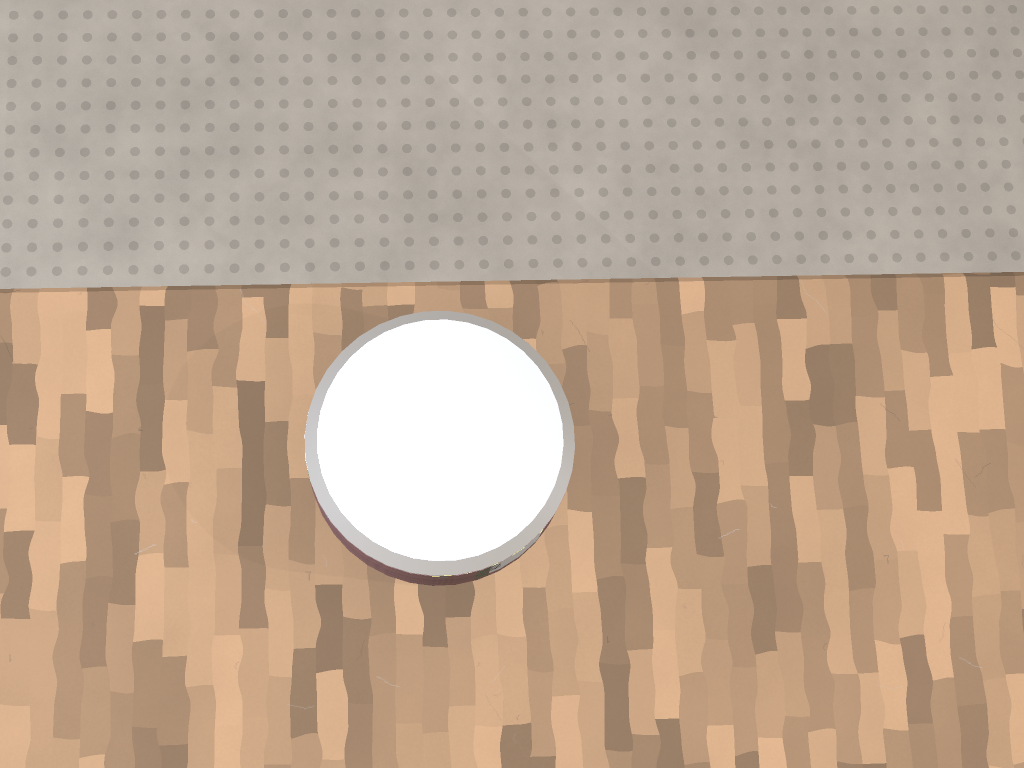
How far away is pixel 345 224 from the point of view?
1.45 meters

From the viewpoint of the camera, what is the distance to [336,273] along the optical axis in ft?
4.73

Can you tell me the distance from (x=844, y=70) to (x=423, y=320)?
1.04 m

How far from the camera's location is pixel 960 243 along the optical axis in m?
1.48

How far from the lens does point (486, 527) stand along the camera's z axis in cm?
53.7

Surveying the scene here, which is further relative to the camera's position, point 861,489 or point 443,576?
point 861,489

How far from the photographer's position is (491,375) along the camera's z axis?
0.55m

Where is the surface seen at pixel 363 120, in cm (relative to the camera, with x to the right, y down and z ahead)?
(-12.6, -22.4, 147.5)

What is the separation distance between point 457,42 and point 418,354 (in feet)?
3.25

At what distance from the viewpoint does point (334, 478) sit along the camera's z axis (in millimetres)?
538

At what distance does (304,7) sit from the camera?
1495mm

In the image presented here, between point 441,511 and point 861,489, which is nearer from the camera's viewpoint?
point 441,511

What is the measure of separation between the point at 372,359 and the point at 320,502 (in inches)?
1.88

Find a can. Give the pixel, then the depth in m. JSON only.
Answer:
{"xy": [439, 447], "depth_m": 0.542}

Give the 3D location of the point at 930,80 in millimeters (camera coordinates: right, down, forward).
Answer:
(365, -265, 1517)

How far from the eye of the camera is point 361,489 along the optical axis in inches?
21.16

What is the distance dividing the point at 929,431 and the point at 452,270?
2.915 feet
